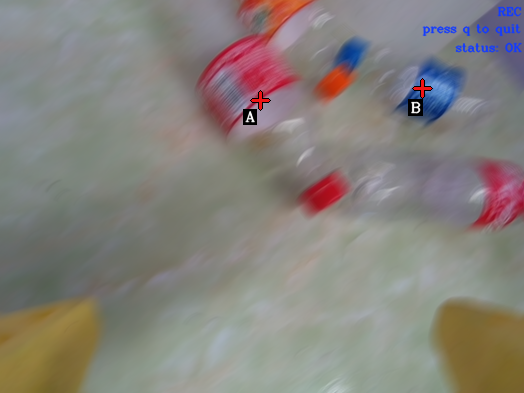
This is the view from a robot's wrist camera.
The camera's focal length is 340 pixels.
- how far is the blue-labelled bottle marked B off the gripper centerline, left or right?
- Right 144 mm.
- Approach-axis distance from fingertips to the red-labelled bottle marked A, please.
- 158 mm.
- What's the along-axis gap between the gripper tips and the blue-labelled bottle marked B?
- 257 mm.
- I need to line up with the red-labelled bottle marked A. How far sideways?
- Left 5 mm.
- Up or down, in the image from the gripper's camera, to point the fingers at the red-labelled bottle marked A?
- Up.
